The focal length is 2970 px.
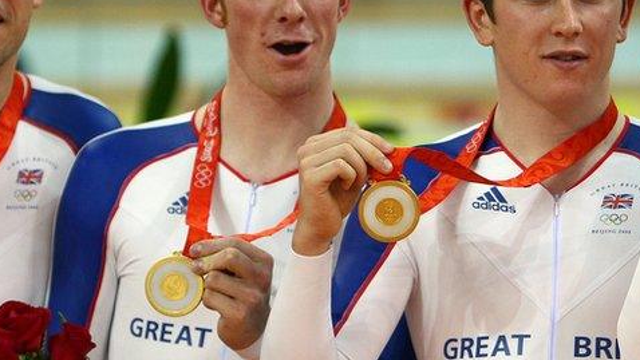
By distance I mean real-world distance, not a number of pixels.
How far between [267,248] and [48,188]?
29.5 inches

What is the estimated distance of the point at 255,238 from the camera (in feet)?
19.4

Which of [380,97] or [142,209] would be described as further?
[380,97]

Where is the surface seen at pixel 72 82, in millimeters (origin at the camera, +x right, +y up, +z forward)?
(-1312, 520, 15800)

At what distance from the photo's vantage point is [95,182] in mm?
6386

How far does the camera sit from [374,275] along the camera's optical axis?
18.7 ft

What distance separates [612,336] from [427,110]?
10.9 meters

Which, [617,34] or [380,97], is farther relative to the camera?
[380,97]

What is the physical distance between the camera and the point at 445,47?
16617 millimetres

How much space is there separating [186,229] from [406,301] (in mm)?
636

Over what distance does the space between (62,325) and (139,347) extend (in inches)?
13.7

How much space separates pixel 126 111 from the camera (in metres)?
15.4

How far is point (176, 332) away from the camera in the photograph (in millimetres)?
6151

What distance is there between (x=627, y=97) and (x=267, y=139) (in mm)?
9379

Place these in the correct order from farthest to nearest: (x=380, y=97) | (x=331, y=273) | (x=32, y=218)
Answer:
(x=380, y=97)
(x=32, y=218)
(x=331, y=273)

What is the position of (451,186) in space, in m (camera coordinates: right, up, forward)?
(0.26, -0.01, 5.75)

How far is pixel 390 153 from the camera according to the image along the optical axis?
5.25 metres

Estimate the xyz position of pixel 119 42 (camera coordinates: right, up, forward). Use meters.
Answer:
(-1.08, 0.74, 15.98)

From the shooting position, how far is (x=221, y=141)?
253 inches

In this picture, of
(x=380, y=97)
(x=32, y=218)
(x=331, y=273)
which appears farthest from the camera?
(x=380, y=97)

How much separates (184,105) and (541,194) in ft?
34.3

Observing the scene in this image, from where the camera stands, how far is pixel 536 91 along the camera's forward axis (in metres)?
5.62

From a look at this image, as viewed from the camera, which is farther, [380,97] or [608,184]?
[380,97]
